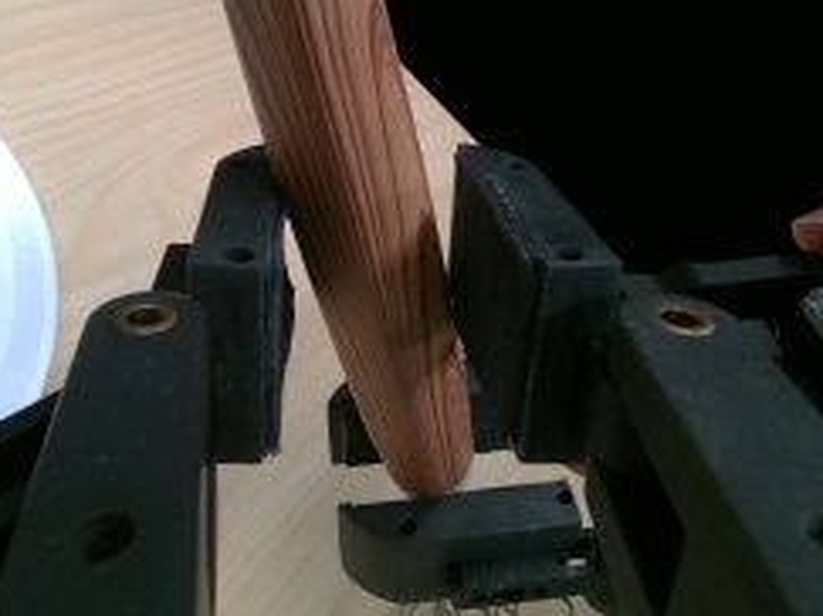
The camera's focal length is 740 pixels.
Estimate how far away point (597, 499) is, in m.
0.076
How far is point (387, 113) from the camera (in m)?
0.092
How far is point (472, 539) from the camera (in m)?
0.120
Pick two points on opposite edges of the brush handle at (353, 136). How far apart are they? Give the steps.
Actual size ≈ 1.9 cm
Edges: (270, 160), (411, 121)
Apparent size = sqrt((411 - 270)^2 + (160 - 121)^2) = 146 px
